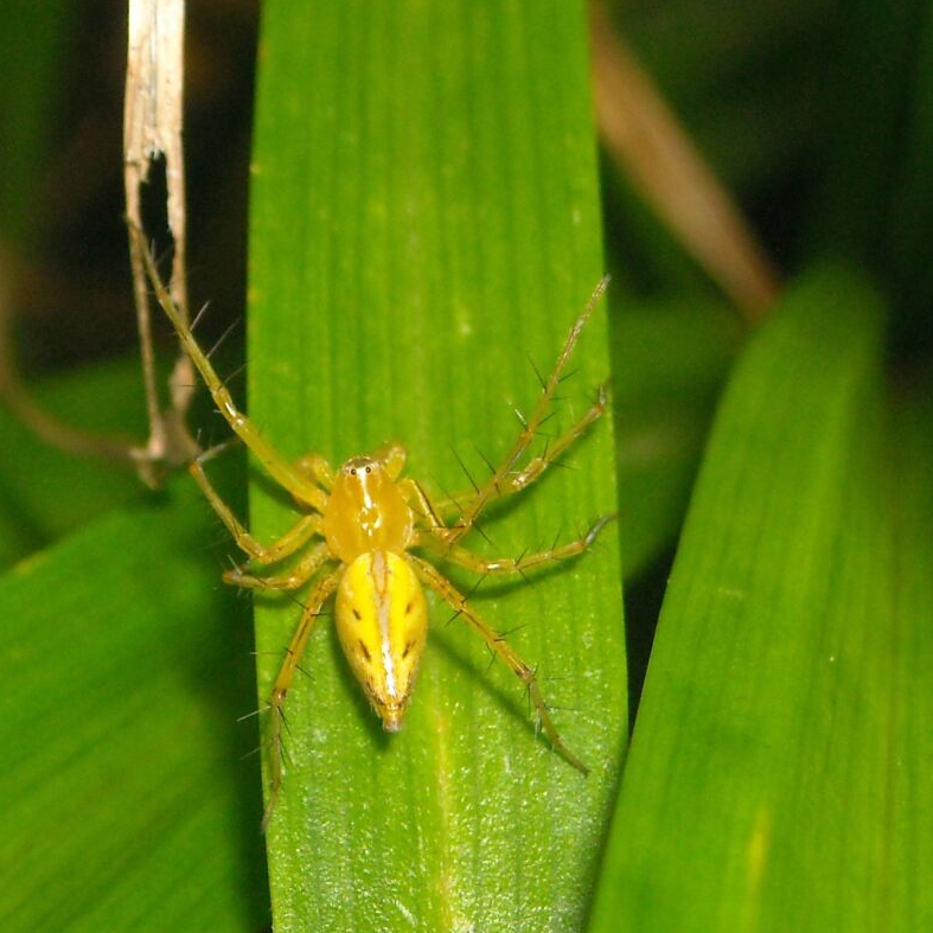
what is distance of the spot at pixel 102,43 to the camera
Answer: 95 mm
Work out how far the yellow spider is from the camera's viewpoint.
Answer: 63 mm
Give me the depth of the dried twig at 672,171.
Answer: 74 mm
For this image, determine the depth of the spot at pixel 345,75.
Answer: 57 mm
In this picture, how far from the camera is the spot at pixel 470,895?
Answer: 49 mm
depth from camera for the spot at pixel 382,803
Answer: 51 mm
